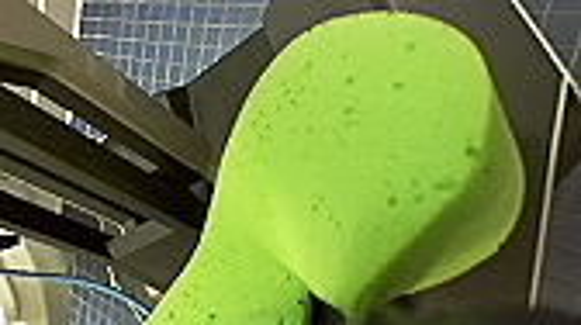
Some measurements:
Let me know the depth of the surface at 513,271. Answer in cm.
Roughly 25.7 centimetres
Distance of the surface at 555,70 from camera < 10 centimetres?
No
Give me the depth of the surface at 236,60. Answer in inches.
Roughly 18.9 inches
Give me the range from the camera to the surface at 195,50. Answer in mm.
Roughly 809 millimetres
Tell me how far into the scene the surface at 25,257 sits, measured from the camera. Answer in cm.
Roughly 46.0 centimetres
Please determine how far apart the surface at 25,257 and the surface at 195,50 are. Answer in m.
Roughly 0.592 metres
